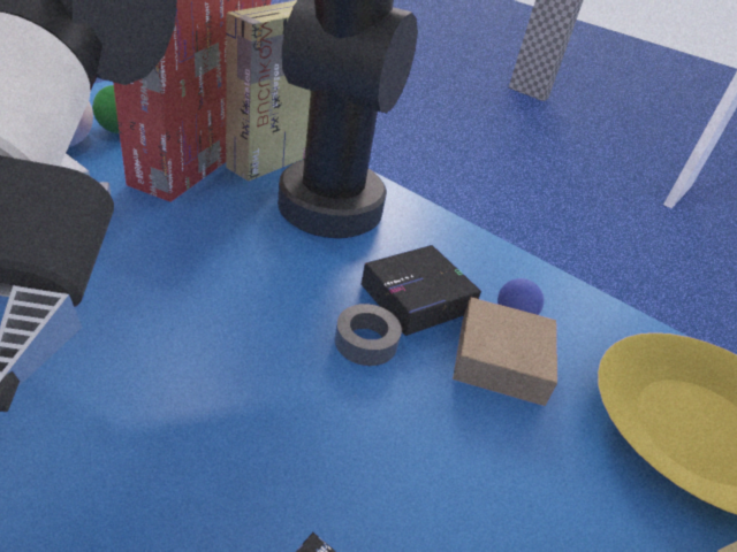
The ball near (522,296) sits 0.519 meters from the camera.
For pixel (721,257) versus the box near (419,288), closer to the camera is the box near (419,288).
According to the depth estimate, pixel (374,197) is 0.610 meters from the camera.
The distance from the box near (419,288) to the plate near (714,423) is 0.252 meters.
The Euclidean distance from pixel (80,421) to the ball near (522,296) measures 0.362 meters.
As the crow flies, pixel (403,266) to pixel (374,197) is 0.104 meters.
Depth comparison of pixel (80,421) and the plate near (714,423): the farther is the plate near (714,423).
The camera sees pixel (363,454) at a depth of 0.411 meters.
